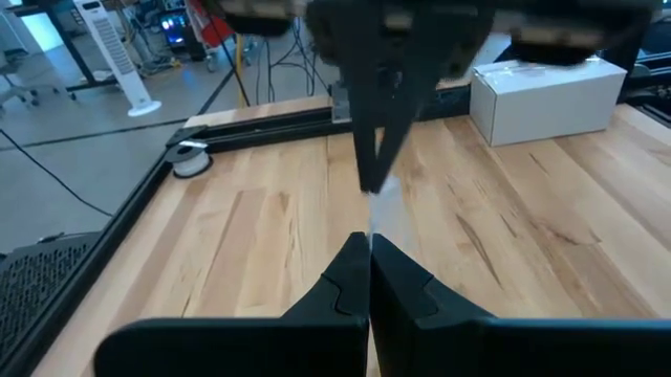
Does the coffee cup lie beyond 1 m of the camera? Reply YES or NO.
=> No coffee cup visible
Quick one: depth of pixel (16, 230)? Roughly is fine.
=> 1.90 m
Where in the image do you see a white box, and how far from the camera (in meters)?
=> (545, 94), 0.42 m
